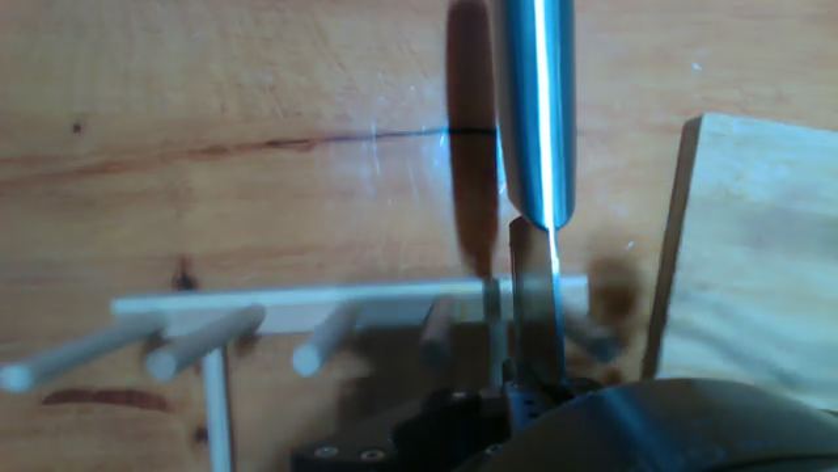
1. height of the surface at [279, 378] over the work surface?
Approx. 0.0 cm.
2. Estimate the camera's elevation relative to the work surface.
Approx. 28.7 cm.
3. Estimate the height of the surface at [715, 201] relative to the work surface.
Approx. 1.8 cm.
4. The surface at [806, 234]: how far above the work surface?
Approx. 1.8 cm.
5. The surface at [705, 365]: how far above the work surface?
Approx. 1.8 cm.
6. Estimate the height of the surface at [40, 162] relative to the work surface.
Approx. 0.0 cm.
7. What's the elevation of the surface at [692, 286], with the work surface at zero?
Approx. 1.8 cm.
